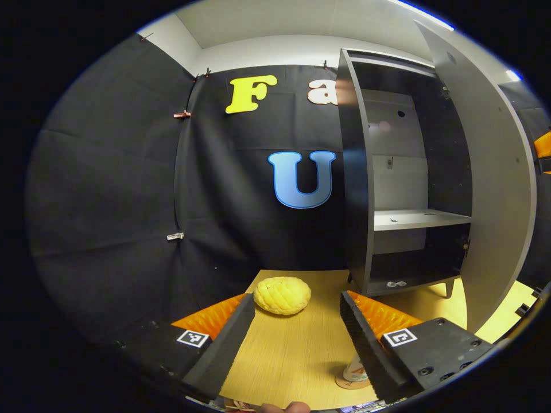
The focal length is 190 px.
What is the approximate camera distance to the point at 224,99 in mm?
865

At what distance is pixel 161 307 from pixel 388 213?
3.458 feet

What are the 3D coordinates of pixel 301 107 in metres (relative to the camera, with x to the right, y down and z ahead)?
(0.117, -0.583, 0.818)

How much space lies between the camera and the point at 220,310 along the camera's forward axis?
4.36 inches

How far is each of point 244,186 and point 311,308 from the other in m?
0.66

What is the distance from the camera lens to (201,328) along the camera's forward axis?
0.08 metres

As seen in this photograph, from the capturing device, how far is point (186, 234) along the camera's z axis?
900mm

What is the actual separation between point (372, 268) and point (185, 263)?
904mm

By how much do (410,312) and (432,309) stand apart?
0.275 ft

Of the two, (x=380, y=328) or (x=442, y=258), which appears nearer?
(x=380, y=328)

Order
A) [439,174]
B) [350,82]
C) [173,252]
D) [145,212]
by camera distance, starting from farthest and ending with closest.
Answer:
[173,252], [145,212], [439,174], [350,82]

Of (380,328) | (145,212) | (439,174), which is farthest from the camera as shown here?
(145,212)

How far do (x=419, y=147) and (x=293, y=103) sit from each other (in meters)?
0.66

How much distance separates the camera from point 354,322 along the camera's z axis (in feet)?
0.30

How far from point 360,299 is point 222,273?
92.7cm

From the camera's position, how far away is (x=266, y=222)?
85.9 centimetres

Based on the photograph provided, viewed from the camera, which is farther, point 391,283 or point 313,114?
point 313,114

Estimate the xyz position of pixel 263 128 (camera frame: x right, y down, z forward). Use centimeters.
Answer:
(-6.8, -44.0, 84.3)

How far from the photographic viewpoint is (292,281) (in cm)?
52.2

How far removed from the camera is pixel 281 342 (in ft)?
1.18

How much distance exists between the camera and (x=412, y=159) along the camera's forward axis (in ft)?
1.80

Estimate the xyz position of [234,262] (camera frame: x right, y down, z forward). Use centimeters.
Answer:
(-21.8, 32.5, 89.4)
